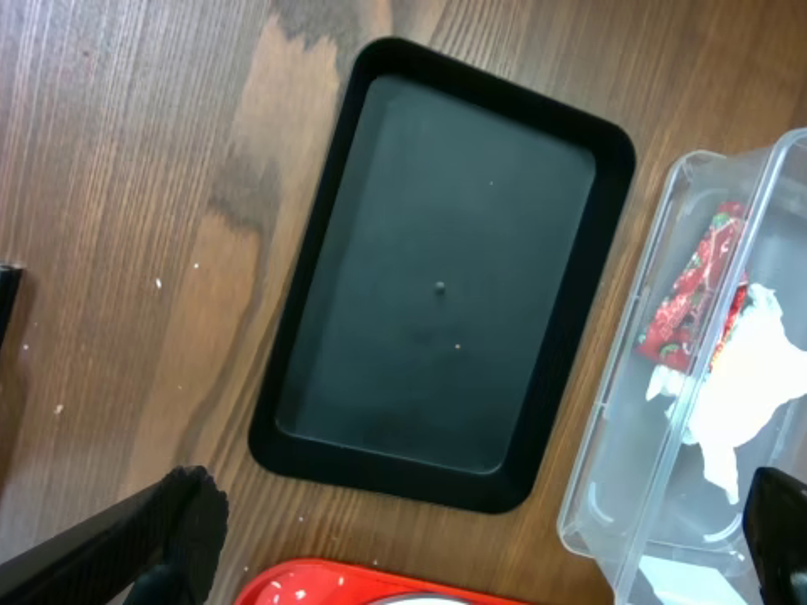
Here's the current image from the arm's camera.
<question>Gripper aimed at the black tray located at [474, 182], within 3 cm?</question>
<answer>yes</answer>
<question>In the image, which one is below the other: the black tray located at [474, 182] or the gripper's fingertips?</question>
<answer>the gripper's fingertips</answer>
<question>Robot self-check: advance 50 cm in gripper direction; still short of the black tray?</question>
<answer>no</answer>
